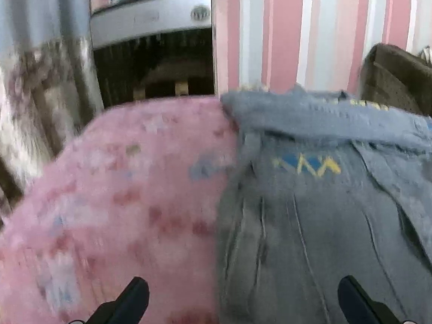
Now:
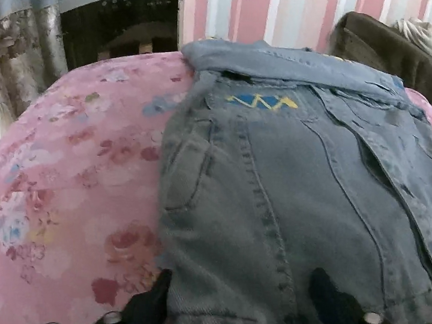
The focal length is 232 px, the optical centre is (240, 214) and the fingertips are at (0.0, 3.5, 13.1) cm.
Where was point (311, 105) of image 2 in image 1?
[353, 167]
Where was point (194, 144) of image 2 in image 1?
[247, 224]
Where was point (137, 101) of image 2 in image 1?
[181, 159]
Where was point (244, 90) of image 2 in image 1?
[288, 151]
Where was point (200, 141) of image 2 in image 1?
[252, 220]
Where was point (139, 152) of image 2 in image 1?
[190, 226]
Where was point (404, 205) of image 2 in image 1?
out of view
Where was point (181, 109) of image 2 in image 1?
[231, 182]
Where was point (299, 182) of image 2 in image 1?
[345, 265]
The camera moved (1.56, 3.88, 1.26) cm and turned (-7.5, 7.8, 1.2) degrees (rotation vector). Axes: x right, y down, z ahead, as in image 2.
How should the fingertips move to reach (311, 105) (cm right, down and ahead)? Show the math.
Match in image 1: (353, 167)
Lens distortion: too large to triangulate
Depth by eye ~ 26.0 cm
Right of the camera ~ 8.9 cm
Down from the camera ~ -13.7 cm
From the fingertips = (right, down, depth) - fingertips = (8.9, -13.7, 26.0) - (0.0, 3.5, 13.1) = (8.9, -17.2, 12.9) cm
If I closed now, would that point be between the fingertips? no
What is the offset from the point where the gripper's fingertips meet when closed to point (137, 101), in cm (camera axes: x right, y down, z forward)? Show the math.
Match in image 1: (181, 159)
Lens distortion: too large to triangulate
Depth by eye ~ 24.2 cm
Right of the camera ~ -12.8 cm
Down from the camera ~ -14.0 cm
From the fingertips = (right, down, depth) - fingertips = (-12.8, -14.0, 24.2) - (0.0, 3.5, 13.1) = (-12.8, -17.5, 11.1) cm
If I closed now, would that point be between the fingertips? no
